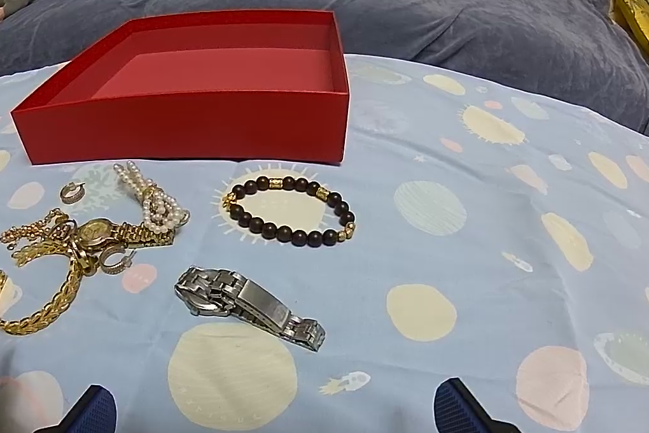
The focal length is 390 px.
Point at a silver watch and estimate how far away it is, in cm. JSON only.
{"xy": [249, 302], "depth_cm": 16.3}
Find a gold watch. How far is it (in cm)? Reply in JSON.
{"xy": [100, 232], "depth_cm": 20.4}
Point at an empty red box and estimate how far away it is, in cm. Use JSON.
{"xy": [182, 127], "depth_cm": 23.5}
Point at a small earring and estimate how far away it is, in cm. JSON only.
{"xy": [74, 192], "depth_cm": 23.8}
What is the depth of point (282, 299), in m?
0.182
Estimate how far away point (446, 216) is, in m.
0.219
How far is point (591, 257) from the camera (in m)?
0.197
